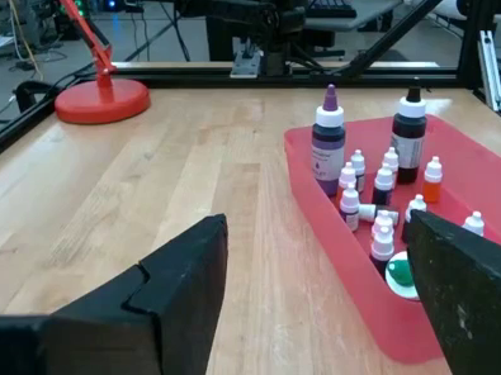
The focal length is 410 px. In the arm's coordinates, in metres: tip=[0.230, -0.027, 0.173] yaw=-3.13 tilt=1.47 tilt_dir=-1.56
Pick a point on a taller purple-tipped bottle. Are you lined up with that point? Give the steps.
Taller purple-tipped bottle: pixel (330, 141)
Spot straight below the gripper: below the picture
Error right in the picture ≈ 0.046 m
Error up in the picture ≈ 0.291 m
Picture right, in the arm's axes = (cos(yaw), sin(yaw)) = (cos(-3.13), sin(-3.13)) = (-1.000, -0.012)
Picture up, in the arm's axes = (-sin(yaw), cos(yaw)) = (0.012, -1.000)
Move = error right · picture right + error up · picture up = 0.046 · (-1.000, -0.012) + 0.291 · (0.012, -1.000) = (-0.043, -0.292) m
New position = tip + move = (0.230, -0.027) + (-0.043, -0.292) = (0.187, -0.319) m
Distance to move = √((-0.043)² + (-0.292)²) = 0.295 m
Lined up (within 0.02 m)? 0.295 ≥ 0.02, so no
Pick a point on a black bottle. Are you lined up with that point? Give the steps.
Black bottle: pixel (410, 134)
Spot straight below the gripper: below the picture
Error right in the picture ≈ 0.137 m
Error up in the picture ≈ 0.317 m
Picture right, in the arm's axes = (cos(yaw), sin(yaw)) = (cos(-3.13), sin(-3.13)) = (-1.000, -0.012)
Picture up, in the arm's axes = (-sin(yaw), cos(yaw)) = (0.012, -1.000)
Move = error right · picture right + error up · picture up = 0.137 · (-1.000, -0.012) + 0.317 · (0.012, -1.000) = (-0.133, -0.319) m
New position = tip + move = (0.230, -0.027) + (-0.133, -0.319) = (0.097, -0.346) m
Distance to move = √((-0.133)² + (-0.319)²) = 0.346 m
Lined up (within 0.02 m)? 0.346 ≥ 0.02, so no
